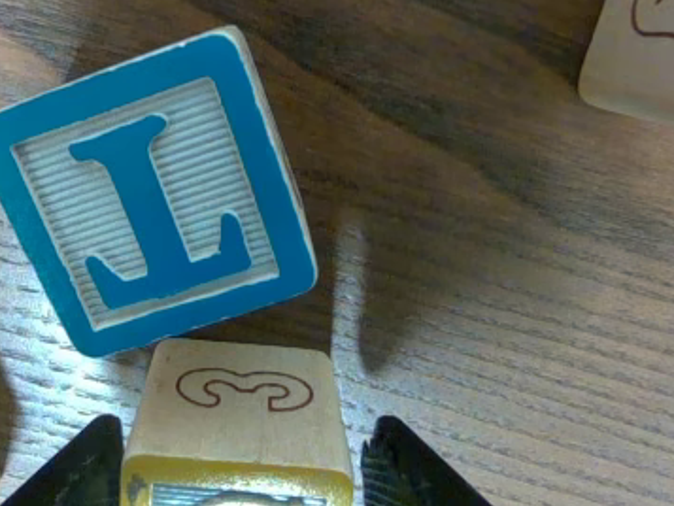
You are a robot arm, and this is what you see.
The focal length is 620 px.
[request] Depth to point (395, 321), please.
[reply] roughly 0.107 meters
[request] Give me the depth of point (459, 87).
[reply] roughly 0.094 meters
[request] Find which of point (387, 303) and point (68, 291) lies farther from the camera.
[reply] point (387, 303)
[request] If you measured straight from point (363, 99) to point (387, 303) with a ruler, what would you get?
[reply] roughly 0.034 meters
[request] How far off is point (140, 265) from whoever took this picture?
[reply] roughly 0.065 meters
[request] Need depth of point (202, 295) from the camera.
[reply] roughly 0.068 meters
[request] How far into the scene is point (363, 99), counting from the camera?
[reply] roughly 0.093 meters
